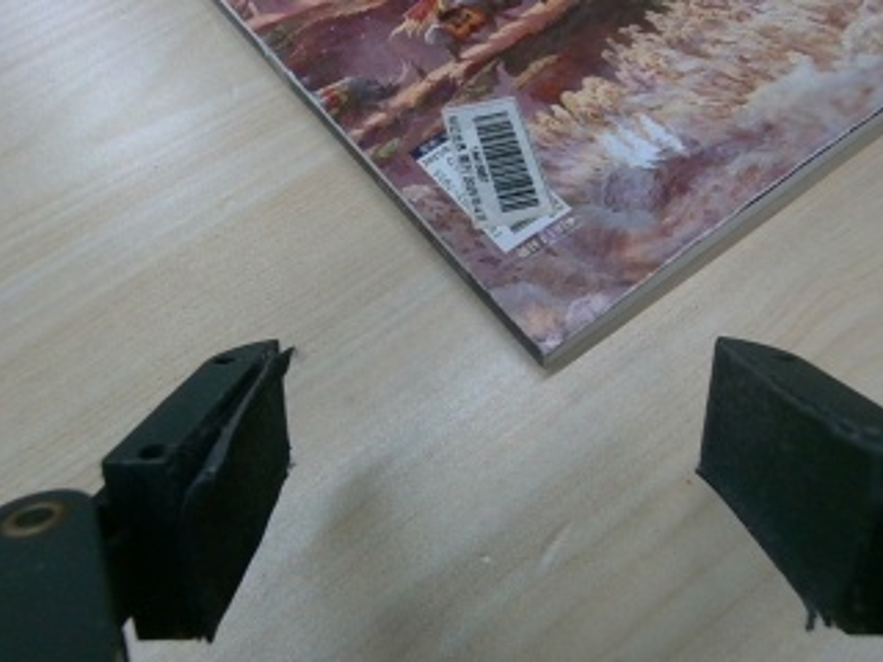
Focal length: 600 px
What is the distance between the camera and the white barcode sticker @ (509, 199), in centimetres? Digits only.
14.2
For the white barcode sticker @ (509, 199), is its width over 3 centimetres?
no
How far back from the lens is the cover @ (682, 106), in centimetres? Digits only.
15.1
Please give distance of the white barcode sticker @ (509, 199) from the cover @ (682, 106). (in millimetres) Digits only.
53
